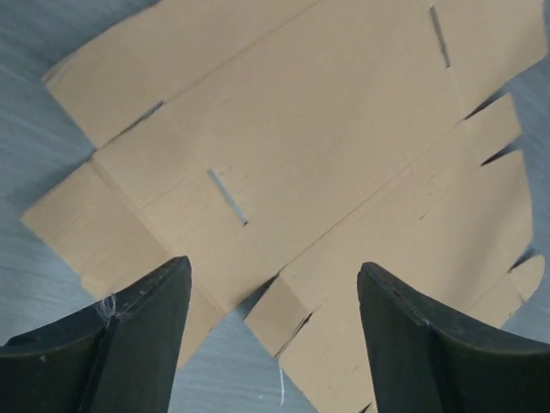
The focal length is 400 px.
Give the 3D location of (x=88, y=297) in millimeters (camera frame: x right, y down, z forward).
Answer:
(-145, 70, 303)

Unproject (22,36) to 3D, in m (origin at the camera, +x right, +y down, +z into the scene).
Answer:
(-0.156, -0.105, 0.245)

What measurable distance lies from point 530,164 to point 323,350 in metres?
0.344

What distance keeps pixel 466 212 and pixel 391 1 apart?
25.0cm

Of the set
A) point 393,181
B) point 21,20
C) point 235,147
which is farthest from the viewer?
point 393,181

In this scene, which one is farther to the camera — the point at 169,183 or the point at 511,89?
the point at 511,89

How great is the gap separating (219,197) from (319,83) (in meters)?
0.129

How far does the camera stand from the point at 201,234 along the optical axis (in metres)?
0.328

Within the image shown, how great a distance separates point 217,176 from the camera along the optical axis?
12.65 inches

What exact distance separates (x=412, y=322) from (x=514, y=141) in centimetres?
46.4

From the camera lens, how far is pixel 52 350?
0.201ft

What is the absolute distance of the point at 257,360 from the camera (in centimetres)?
38.8

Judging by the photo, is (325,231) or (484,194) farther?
(484,194)

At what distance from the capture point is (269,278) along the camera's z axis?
0.368m

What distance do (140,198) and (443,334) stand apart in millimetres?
263

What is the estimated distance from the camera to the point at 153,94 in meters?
0.285

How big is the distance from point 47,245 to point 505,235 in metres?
0.511

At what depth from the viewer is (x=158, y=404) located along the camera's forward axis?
0.109 m

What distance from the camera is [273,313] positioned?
0.380 metres

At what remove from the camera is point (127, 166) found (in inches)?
11.41

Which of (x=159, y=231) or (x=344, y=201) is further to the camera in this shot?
(x=344, y=201)

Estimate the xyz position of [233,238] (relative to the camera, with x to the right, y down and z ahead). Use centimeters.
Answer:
(-3.6, 2.8, 34.1)

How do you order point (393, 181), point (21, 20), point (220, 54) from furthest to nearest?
point (393, 181) > point (220, 54) > point (21, 20)
